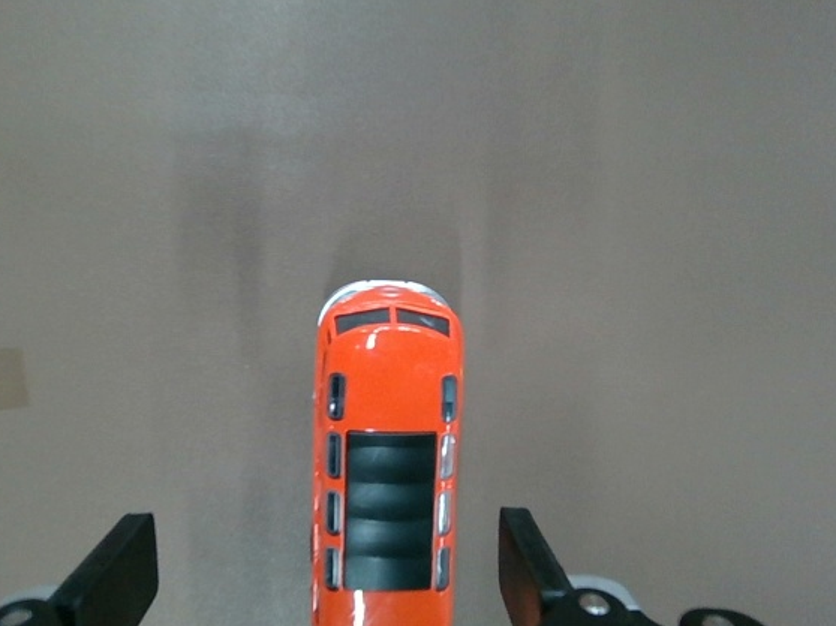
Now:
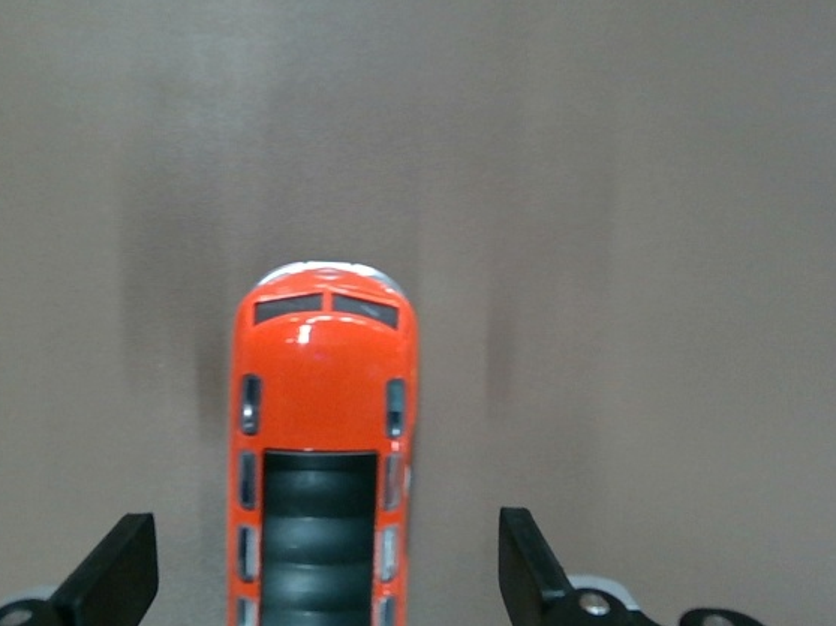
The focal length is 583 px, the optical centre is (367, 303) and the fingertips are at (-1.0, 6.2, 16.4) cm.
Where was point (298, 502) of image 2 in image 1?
[373, 472]
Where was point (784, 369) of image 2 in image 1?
[769, 367]
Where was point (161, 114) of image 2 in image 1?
[247, 160]
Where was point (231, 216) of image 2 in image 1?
[306, 240]
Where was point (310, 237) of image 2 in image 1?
[369, 256]
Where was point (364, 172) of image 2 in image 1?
[413, 204]
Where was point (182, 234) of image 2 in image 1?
[263, 257]
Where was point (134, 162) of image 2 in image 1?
[224, 199]
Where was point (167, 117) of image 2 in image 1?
[252, 163]
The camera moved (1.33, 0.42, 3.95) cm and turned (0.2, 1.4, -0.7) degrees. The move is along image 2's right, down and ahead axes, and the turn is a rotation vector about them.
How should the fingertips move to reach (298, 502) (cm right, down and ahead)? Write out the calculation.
In image 1: (373, 472)
Lens distortion: small
Without the rotation = (373, 472) rotated by (-0.2, -1.4, 0.7) degrees = (357, 474)
Shift in x = 357 − 298 = 59 px
Pixels from centre = 357 − 367 = -10 px
Depth = (focal length × move right − pixels from centre × move ahead) / shift = (583 × 1.33 − (-10) × 3.95) / 59 = (775.39 − (-39.5)) / 59 = 814.89 / 59 = 13.8 cm
Right of the camera = (x − centre x) × depth / focal length = (298 − 367) × 13.8 / 583 = -1.6 cm
Down from the camera = (y − centre y) × depth / focal length = (502 − 303) × 13.8 / 583 = 4.7 cm
Offset = (right, down, depth) − fingertips = (-1.6, 4.7, 13.8) − (-1.0, 6.2, 16.4) = (-0.6, -1.5, -2.6) cm
Would the fingertips close on that exact spot? maybe
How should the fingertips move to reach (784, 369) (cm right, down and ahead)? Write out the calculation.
In image 1: (769, 367)
Lens distortion: small
Without the rotation = (769, 367) rotated by (-0.2, -1.4, 0.7) degrees = (748, 373)
Shift in x = 748 − 784 = -36 px
Pixels from centre = 748 − 367 = 381 px
Depth = (focal length × move right − pixels from centre × move ahead) / shift = (583 × 1.33 − 381 × 3.95) / (-36) = (775.39 − 1504.95) / (-36) = -729.56 / (-36) = 20.3 cm
Right of the camera ≈ 14.7 cm
Down from the camera ≈ 2.3 cm
Offset = (right, down, depth) − fingertips = (14.7, 2.3, 20.3) − (-1.0, 6.2, 16.4) = (15.7, -3.9, 3.9) cm
Would the fingertips close on that exact spot? no
